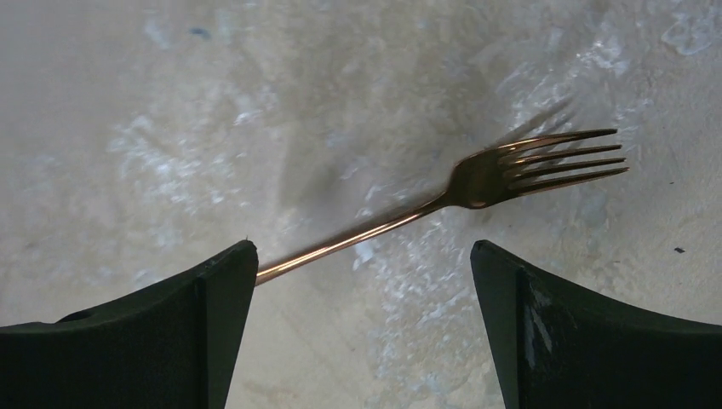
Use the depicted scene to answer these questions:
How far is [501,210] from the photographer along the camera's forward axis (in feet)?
0.51

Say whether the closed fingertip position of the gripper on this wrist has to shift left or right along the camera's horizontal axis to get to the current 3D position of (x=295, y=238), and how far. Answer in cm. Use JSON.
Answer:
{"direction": "left", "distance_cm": 3.2}

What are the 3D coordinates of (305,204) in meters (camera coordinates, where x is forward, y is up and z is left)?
(0.164, 0.003, 0.028)

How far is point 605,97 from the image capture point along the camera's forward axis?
5.02 inches

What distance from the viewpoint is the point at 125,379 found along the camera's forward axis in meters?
0.07

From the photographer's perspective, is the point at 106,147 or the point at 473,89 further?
the point at 106,147

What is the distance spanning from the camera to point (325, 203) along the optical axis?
0.16 meters

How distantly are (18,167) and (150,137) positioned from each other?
7.5 cm

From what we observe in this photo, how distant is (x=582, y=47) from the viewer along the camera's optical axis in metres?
0.12

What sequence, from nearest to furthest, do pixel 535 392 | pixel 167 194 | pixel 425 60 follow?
pixel 535 392
pixel 425 60
pixel 167 194

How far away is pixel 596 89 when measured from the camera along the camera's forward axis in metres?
0.13

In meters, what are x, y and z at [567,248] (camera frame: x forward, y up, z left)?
(0.159, -0.016, -0.086)

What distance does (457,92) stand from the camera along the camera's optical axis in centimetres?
13.3

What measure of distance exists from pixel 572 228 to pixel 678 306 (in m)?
0.07

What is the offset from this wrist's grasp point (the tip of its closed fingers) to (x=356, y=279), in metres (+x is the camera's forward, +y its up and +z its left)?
(0.032, -0.019, 0.004)

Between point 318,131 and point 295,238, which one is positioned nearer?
point 318,131

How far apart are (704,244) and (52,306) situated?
338 millimetres

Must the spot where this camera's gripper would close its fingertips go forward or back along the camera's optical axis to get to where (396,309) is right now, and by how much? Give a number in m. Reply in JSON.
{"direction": "forward", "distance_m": 0.038}

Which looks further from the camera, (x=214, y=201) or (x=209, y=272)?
(x=214, y=201)

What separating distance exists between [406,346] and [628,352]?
15.0cm

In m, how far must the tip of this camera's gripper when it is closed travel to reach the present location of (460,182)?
0.05

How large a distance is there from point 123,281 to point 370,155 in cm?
15.7

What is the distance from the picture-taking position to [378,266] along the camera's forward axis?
17.6 cm

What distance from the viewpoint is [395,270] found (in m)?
0.18

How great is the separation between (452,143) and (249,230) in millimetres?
100

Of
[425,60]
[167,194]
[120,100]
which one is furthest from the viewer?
[167,194]

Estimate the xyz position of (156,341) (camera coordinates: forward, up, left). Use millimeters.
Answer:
(78, -28, 45)
